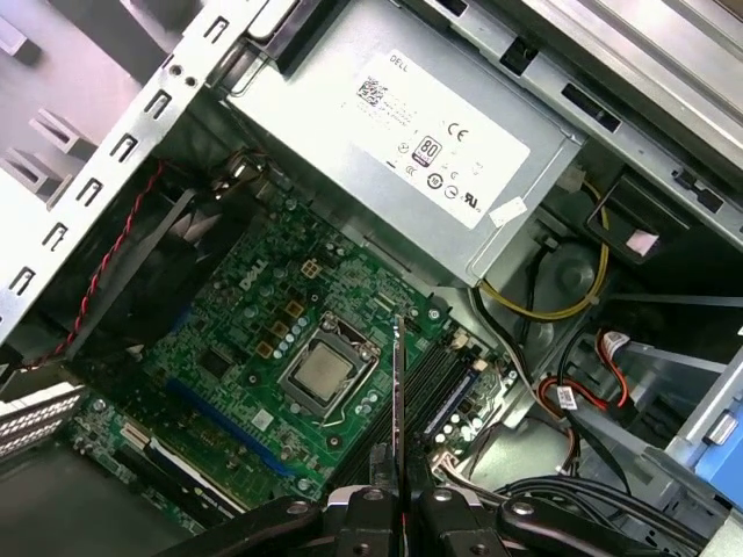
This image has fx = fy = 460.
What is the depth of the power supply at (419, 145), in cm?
19.5
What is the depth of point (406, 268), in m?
0.343
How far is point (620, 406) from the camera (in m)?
0.260
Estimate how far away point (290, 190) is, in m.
0.343
